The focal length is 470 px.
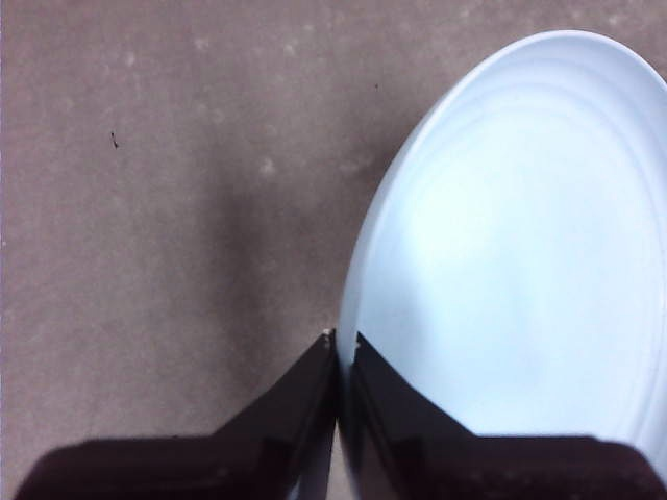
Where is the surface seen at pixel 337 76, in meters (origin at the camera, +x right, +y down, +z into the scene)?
(-0.004, -0.163, 0.443)

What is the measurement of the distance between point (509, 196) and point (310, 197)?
9.63 inches

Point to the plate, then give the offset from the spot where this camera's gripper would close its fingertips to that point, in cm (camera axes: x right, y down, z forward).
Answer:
(521,261), offset (6.8, -2.3, 4.7)

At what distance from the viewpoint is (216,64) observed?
0.439 m

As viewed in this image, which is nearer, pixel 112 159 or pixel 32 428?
pixel 32 428

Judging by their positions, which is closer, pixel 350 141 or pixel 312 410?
pixel 312 410

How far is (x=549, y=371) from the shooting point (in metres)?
0.191

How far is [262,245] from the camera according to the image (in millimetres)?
383

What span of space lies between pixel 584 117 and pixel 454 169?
64 millimetres

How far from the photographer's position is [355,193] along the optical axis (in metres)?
0.404

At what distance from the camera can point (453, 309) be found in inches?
6.56

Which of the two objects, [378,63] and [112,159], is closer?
[112,159]

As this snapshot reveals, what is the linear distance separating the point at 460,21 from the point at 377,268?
418 mm

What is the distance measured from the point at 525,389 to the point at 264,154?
0.981 ft

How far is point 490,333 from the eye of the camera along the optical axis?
0.176 metres

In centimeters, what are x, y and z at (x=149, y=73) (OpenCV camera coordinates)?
(-17.3, -16.1, 43.0)

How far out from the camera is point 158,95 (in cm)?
42.3

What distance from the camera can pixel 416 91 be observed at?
443 mm
